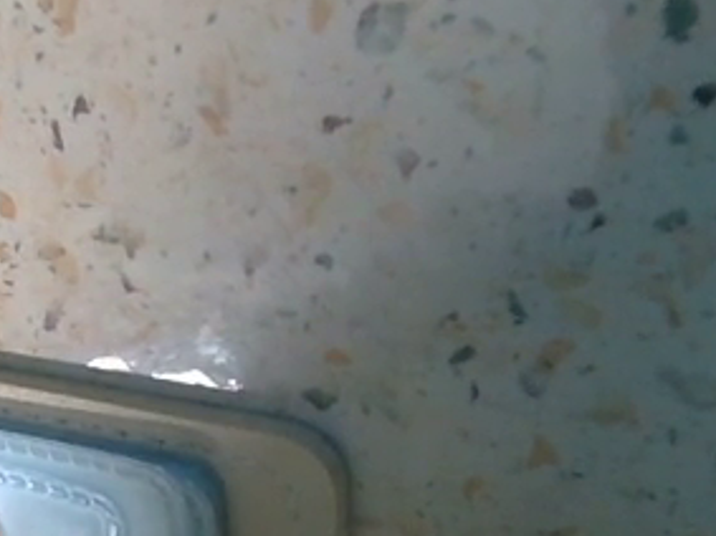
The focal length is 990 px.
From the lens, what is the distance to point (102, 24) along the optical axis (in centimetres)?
7.3

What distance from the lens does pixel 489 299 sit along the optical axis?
70mm

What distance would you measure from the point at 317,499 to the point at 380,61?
3.4 cm

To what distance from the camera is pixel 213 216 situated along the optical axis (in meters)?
0.07

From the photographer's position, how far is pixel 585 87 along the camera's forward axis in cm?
6.4

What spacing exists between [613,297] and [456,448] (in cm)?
1.6

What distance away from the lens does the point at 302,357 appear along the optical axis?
7.6 cm

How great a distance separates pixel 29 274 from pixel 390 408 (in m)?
0.03

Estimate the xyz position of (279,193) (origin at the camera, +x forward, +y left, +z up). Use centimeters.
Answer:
(7.2, 0.6, 0.5)

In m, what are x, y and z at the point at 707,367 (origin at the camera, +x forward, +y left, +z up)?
(0.067, -0.023, -0.007)

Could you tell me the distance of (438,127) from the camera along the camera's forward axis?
6.8cm

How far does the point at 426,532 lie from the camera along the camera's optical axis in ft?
0.25

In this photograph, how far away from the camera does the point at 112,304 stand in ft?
0.26

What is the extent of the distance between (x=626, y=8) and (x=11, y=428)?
60 millimetres

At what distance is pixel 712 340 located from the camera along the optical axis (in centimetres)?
6.6

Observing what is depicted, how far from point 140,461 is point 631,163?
4.4 cm

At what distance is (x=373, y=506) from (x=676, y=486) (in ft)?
0.07

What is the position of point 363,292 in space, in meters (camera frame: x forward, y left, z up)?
(0.073, 0.000, -0.002)
